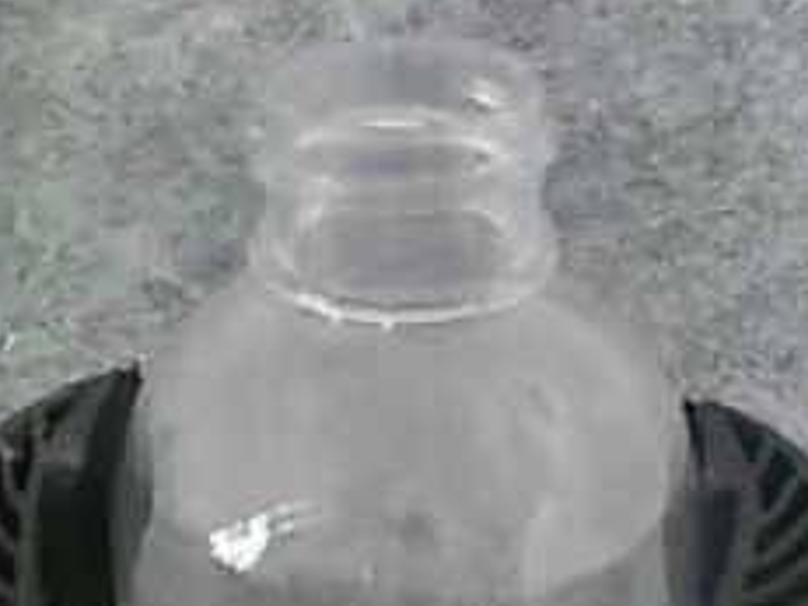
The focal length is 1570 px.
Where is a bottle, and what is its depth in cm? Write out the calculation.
Position in the image: (407, 541)
Endpoints: (120, 530), (694, 530)
Size in the image = 694 - 120 = 574 px
Actual size ≈ 4.4 cm
Depth = focal length × actual size / size in the image = 1570 × 4.4 / 574 = 12.0 cm
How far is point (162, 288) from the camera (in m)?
0.268
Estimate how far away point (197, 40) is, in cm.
28.7
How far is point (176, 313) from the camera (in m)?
0.267
